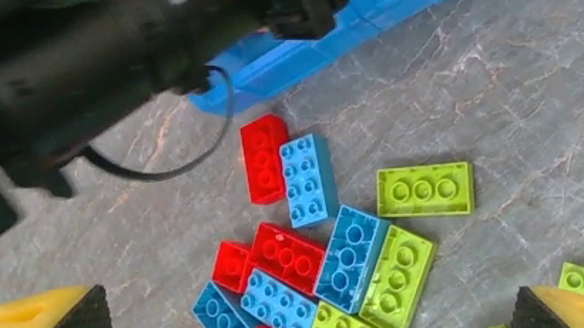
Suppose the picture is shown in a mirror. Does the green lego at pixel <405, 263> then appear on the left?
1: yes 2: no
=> 1
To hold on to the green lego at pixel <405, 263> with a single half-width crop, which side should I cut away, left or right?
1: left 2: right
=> 1
